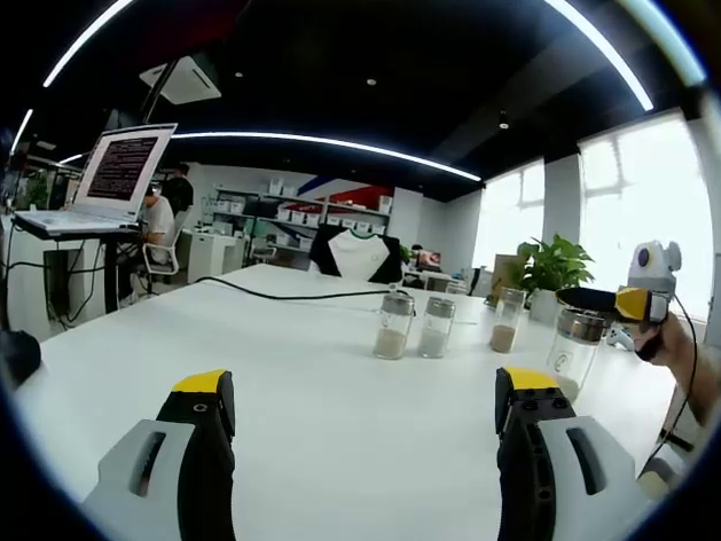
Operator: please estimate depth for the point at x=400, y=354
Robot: 32.6 centimeters
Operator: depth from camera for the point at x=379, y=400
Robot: 22.1 centimeters
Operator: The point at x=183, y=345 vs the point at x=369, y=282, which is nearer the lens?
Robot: the point at x=183, y=345
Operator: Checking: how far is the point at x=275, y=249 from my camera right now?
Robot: 464.7 centimeters
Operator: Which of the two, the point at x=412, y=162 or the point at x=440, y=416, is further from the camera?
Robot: the point at x=412, y=162
